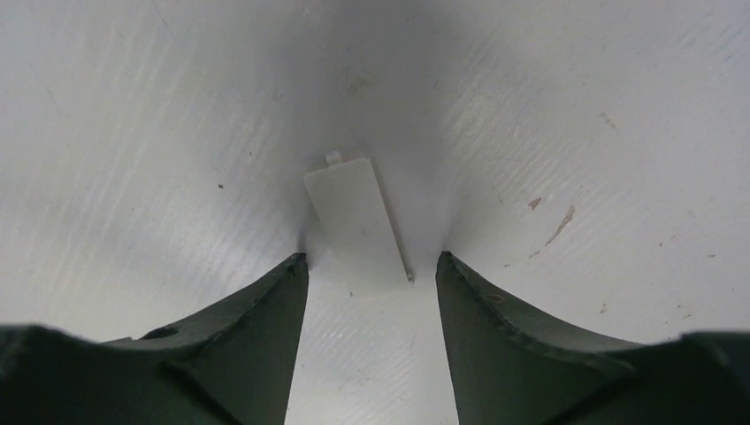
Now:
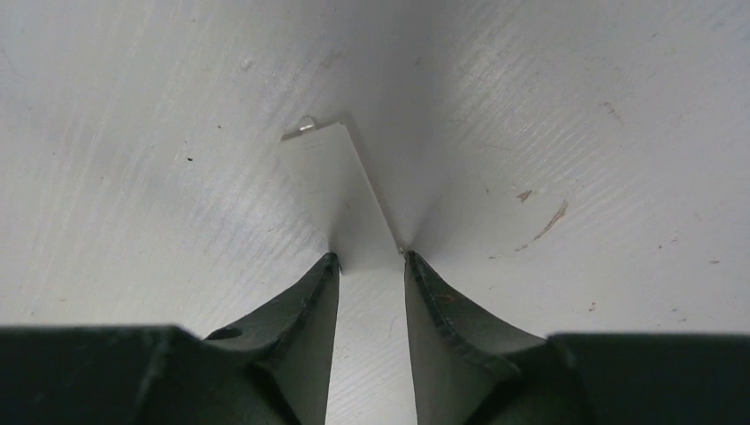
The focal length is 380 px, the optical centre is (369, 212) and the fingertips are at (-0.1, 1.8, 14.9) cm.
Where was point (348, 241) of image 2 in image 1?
[364, 266]
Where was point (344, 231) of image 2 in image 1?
[360, 257]
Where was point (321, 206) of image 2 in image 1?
[341, 234]
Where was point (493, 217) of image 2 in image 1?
[506, 226]
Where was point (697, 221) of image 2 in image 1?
[691, 218]
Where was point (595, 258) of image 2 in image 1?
[603, 259]
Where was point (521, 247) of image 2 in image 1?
[534, 253]
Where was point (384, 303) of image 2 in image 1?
[404, 321]
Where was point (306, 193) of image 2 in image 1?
[328, 221]
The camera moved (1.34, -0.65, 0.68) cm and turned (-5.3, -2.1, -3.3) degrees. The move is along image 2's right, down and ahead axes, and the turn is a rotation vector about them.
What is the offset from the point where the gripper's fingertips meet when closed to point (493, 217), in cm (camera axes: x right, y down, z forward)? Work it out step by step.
Same point in image 1: (506, 226)
Lens distortion: small
Without the rotation = (506, 226) rotated by (5.3, 2.1, 3.3) degrees = (522, 199)
Parallax in x = 522 − 493 = 29 px
Pixels from centre = 522 − 369 = 153 px
Depth = (focal length × move right − pixels from centre × move ahead) / parallax = (380 × 1.34 − 153 × 0.68) / 29 = (509.2 − 104.04) / 29 = 405.16 / 29 = 14.0 cm
Right of the camera = (x − centre x) × depth / focal length = (493 − 369) × 14.0 / 380 = 4.6 cm
Down from the camera = (y − centre y) × depth / focal length = (217 − 212) × 14.0 / 380 = 0.2 cm
Offset = (right, down, depth) − fingertips = (4.6, 0.2, 14.0) − (-0.1, 1.8, 14.9) = (4.7, -1.6, -0.9) cm
Between the fingers? maybe
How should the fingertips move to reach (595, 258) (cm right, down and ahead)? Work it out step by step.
Same point in image 1: (603, 259)
Lens distortion: small
Without the rotation = (603, 259) rotated by (5.3, 2.1, 3.3) degrees = (618, 238)
Parallax in x = 618 − 595 = 23 px
Pixels from centre = 618 − 369 = 249 px
Depth = (focal length × move right − pixels from centre × move ahead) / parallax = (380 × 1.34 − 249 × 0.68) / 23 = (509.2 − 169.32) / 23 = 339.88 / 23 = 14.8 cm
Right of the camera ≈ 9.0 cm
Down from the camera ≈ 1.8 cm
Offset = (right, down, depth) − fingertips = (9.0, 1.8, 14.8) − (-0.1, 1.8, 14.9) = (9.1, 0.0, -0.1) cm
Between the fingers? no
